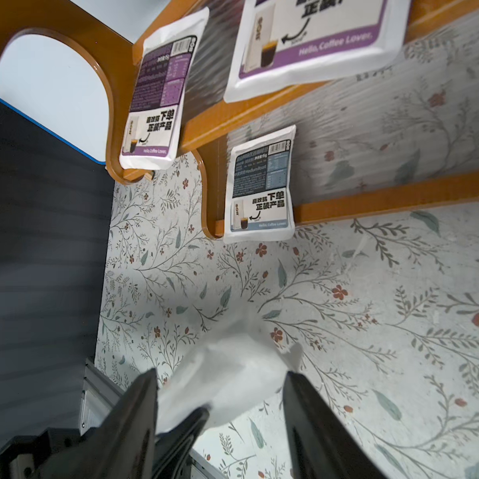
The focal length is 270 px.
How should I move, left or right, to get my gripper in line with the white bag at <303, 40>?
right
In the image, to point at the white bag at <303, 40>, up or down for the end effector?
up
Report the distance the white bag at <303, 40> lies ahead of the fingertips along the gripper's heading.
10.1 cm
